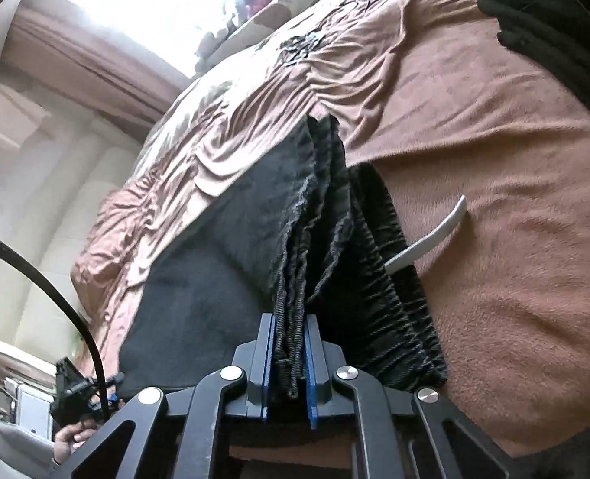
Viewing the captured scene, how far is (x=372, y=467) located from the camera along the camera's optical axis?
4.2 cm

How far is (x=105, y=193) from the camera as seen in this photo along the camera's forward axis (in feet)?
3.943

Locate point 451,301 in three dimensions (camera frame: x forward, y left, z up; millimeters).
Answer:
(131, -87, -33)

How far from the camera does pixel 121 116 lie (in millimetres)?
1436

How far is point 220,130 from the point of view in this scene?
621 mm

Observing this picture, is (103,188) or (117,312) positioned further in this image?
(103,188)

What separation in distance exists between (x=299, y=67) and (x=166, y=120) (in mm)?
1091

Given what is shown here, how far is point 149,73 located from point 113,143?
20.41 inches

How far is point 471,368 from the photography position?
4.09 inches

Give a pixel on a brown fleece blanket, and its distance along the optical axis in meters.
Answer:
(507,222), 0.126 meters

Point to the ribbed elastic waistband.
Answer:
(381, 274)

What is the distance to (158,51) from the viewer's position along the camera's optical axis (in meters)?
1.230

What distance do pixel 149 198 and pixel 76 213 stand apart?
0.608 metres

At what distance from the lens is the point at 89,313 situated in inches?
28.40

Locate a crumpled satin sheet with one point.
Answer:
[247, 92]

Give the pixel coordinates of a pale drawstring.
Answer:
[432, 237]

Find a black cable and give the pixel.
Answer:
(28,268)

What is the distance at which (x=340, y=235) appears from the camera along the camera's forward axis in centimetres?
13.5

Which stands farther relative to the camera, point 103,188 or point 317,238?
point 103,188

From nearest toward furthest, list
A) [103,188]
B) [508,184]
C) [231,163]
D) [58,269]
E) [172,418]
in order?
1. [172,418]
2. [508,184]
3. [231,163]
4. [58,269]
5. [103,188]

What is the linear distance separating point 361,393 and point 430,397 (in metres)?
0.022

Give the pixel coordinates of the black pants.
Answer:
[222,266]

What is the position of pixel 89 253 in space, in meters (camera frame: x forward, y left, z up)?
(0.744, 0.709, -0.037)
